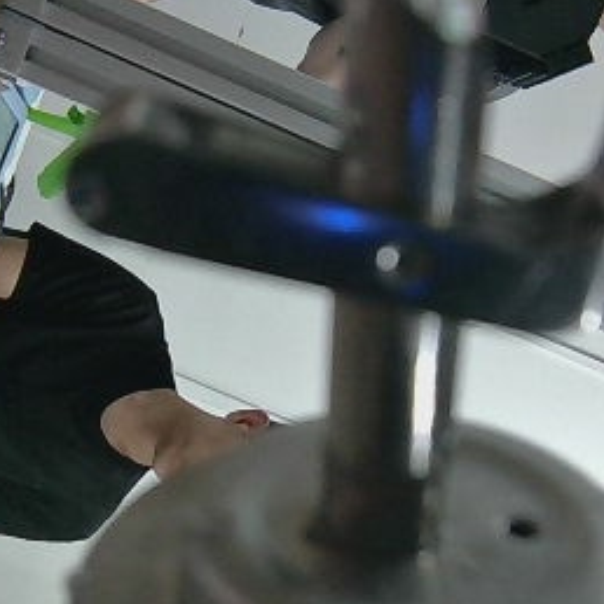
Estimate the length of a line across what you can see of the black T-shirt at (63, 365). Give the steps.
Real size ≈ 44.7 cm
Endpoints: (1, 532), (104, 258)
Size in pixels = sqrt((104 - 1)^2 + (532 - 258)^2) = 293 px
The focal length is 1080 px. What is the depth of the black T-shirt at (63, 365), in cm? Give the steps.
Depth = focal length * real size / size in pixels = 1080 * 44.7 / 293 = 164.8 cm
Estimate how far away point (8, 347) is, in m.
1.582
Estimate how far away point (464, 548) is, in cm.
14.1
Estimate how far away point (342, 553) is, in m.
0.140
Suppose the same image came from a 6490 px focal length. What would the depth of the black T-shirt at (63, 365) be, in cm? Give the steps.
Depth = focal length * real size / size in pixels = 6490 * 44.7 / 293 = 990.1 cm
